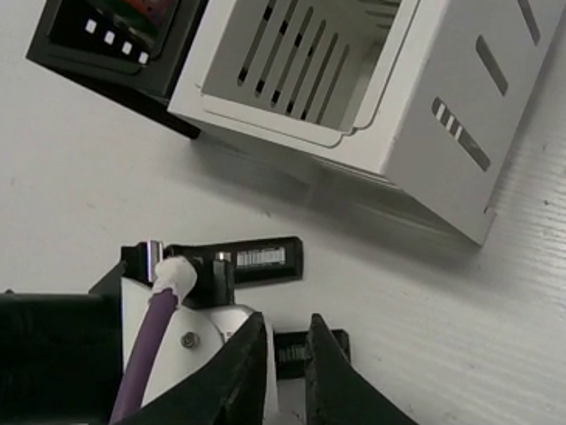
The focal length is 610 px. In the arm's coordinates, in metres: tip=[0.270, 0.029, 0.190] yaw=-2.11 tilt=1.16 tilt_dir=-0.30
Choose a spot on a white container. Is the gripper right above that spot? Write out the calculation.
White container: at (498, 33)
Spot straight below the gripper: (472, 359)
Error right in the image ~ 0.039 m
Error up in the image ~ 0.122 m
Image right, in the arm's axes = (cos(yaw), sin(yaw)) = (cos(-2.11), sin(-2.11)) = (-0.513, -0.858)
Image up, in the arm's axes = (-sin(yaw), cos(yaw)) = (0.858, -0.513)
Move = error right * image right + error up * image up = 0.039 * (-0.513, -0.858) + 0.122 * (0.858, -0.513) = (0.085, -0.096) m
Goal = tip + move = (0.270, 0.029) + (0.085, -0.096) = (0.355, -0.067) m
Distance to move = sqrt(0.085**2 + (-0.096)**2) = 0.128 m
Lined up (within 0.02 m)? 0.128 >= 0.02, so no
